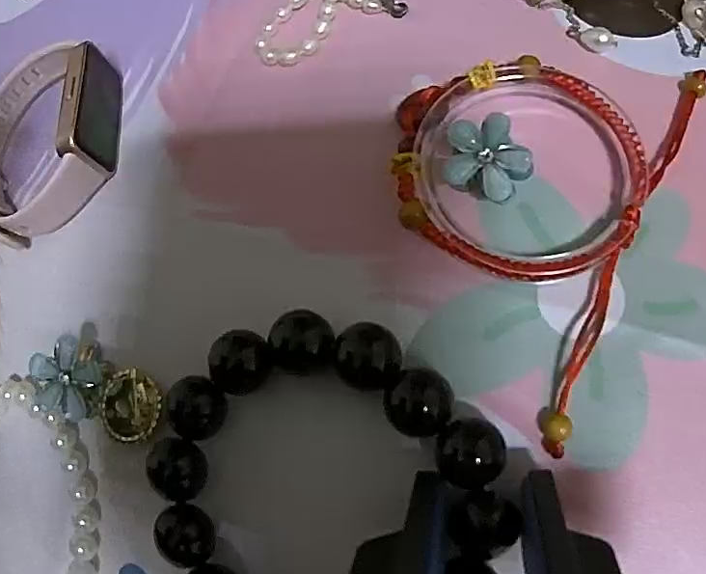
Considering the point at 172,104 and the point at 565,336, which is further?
the point at 172,104

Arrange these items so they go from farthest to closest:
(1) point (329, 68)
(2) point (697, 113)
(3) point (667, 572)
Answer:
(1) point (329, 68) > (2) point (697, 113) > (3) point (667, 572)

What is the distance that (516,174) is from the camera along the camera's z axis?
0.143 m

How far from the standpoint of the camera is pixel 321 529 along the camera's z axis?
130 mm

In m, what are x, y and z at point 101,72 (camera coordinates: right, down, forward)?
(-0.084, -0.069, 0.171)

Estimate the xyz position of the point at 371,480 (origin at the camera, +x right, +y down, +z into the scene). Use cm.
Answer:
(0.3, 4.4, 13.1)

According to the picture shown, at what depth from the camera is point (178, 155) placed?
16.9 cm

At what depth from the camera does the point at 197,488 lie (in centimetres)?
13.4

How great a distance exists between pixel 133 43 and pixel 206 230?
87 mm

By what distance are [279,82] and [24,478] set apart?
0.139 m

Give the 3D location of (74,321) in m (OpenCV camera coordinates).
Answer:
(-0.083, 0.008, 0.161)

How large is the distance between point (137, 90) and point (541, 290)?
0.144m

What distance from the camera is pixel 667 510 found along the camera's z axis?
0.372 feet

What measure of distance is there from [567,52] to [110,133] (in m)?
0.139

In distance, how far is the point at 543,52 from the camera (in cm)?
15.4

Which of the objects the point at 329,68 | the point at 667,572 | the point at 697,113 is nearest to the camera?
the point at 667,572

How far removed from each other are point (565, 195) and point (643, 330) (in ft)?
0.129

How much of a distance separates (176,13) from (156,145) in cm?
5.6

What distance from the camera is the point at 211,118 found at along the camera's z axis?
0.170 m

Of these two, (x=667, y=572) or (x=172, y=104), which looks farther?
(x=172, y=104)

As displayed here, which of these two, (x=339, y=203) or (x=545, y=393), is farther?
(x=339, y=203)

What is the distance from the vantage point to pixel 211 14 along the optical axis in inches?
7.27

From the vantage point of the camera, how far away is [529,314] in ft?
0.439
